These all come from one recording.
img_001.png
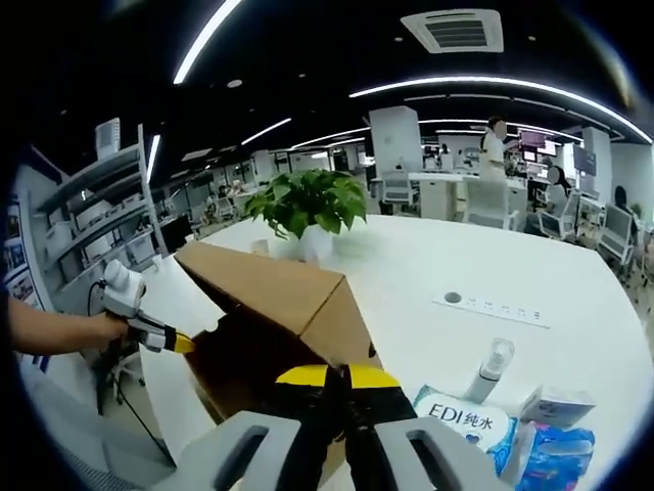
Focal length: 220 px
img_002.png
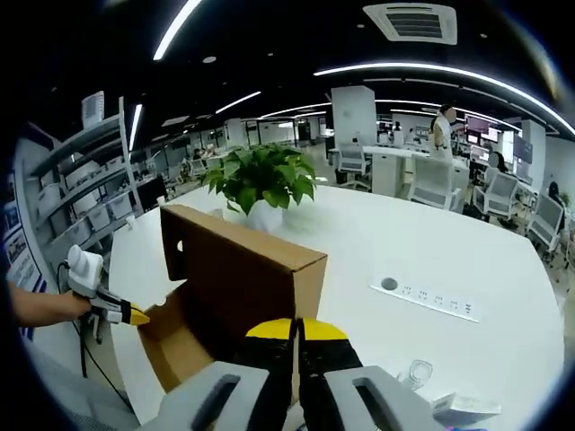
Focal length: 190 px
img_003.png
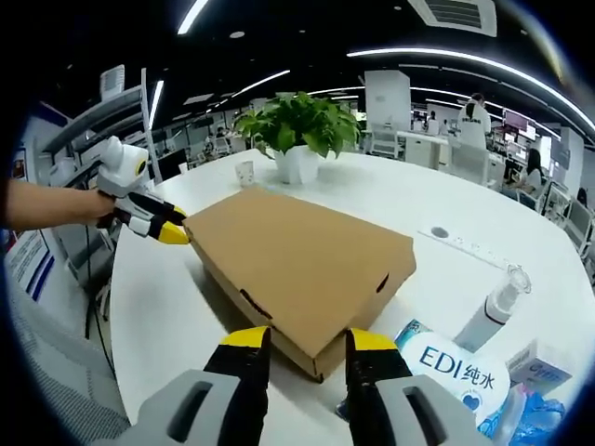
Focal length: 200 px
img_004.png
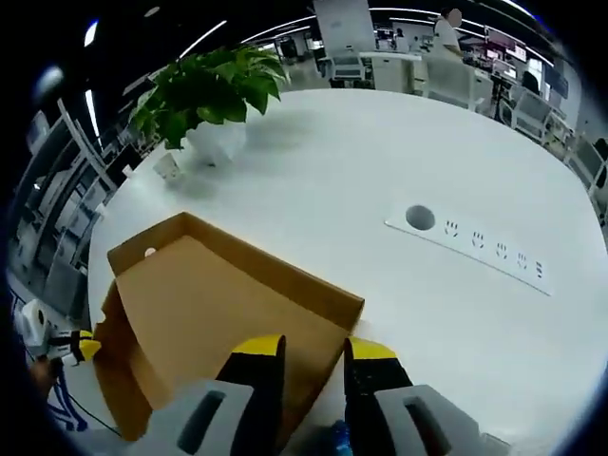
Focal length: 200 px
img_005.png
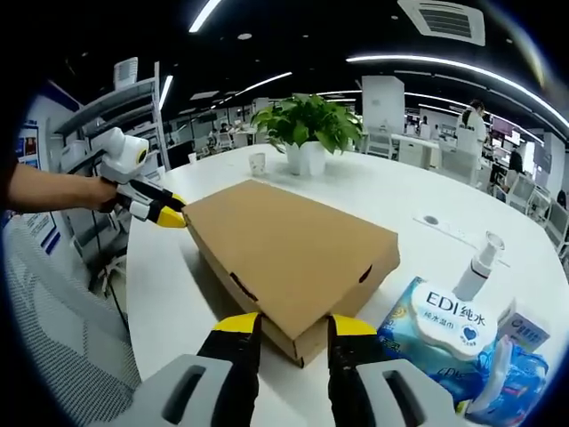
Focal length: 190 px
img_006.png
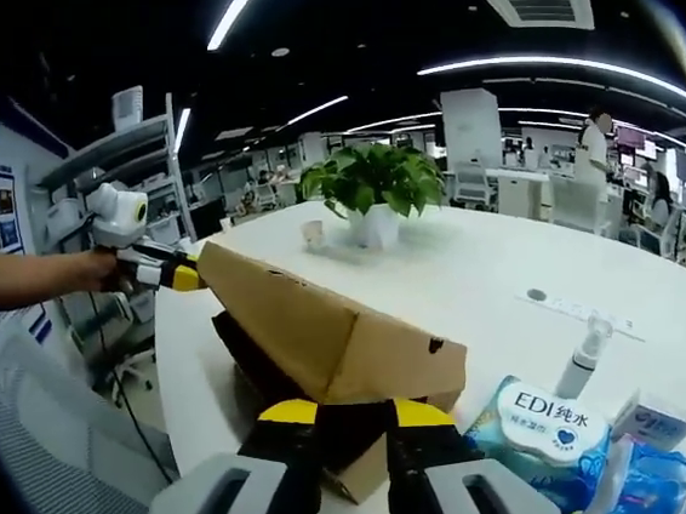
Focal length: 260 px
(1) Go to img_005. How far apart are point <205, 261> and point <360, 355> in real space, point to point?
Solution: 29.9 cm
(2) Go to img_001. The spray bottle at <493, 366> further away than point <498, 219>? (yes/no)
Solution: no
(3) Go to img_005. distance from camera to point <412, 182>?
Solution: 58.5 cm
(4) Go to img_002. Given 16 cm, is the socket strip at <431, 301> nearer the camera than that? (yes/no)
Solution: no
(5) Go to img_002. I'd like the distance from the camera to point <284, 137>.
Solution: 551.9 cm
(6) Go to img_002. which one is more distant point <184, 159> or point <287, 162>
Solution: point <184, 159>
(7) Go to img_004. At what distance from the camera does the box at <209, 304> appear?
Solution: 18.3 cm
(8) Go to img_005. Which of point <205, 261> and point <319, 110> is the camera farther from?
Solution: point <319, 110>
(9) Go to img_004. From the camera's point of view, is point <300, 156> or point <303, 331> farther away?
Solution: point <300, 156>
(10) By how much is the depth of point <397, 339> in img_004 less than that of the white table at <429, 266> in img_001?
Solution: 40.5 cm
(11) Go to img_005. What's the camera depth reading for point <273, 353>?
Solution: 16.8 cm
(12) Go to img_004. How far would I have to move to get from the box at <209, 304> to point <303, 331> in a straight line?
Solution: 10.3 cm
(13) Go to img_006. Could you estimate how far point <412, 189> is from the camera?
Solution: 63.0 cm
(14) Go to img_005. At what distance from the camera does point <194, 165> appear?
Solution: 118.7 cm
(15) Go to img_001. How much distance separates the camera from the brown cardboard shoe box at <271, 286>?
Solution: 11.1 cm
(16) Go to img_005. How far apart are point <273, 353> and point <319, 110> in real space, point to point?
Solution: 62.0 cm
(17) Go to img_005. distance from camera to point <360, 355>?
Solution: 6.4 cm
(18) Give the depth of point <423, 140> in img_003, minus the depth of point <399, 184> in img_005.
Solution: 167.9 cm
